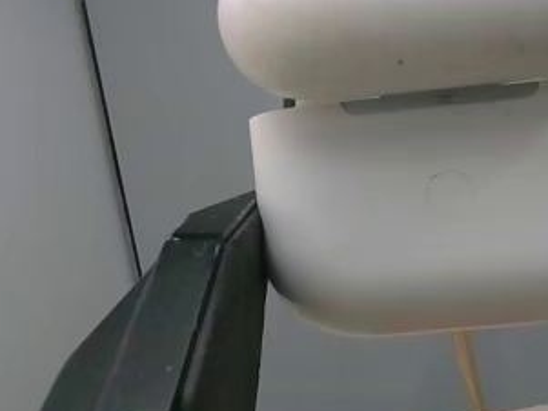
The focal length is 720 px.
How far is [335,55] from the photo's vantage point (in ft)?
0.26

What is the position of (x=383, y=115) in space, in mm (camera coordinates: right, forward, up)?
(13, 86, 11)

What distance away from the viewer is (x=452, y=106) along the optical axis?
84 millimetres

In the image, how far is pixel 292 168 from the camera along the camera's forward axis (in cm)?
8.9

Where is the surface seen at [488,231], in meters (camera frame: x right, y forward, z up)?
(0.026, 0.084, -0.003)

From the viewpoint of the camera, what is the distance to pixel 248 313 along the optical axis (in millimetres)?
92

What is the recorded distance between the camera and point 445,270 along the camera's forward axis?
0.09 meters

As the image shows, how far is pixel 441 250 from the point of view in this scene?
0.09 m

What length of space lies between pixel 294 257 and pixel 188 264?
0.59 inches

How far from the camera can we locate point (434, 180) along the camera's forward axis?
8.6 cm

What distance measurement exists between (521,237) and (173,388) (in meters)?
0.04

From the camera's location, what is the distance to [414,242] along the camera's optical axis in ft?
0.28

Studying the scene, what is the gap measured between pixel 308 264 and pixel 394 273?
0.42 inches

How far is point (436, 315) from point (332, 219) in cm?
1.8

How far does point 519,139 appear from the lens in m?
0.08

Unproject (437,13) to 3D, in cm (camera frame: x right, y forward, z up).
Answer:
(1.8, 7.6, 2.1)

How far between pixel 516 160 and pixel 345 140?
21mm
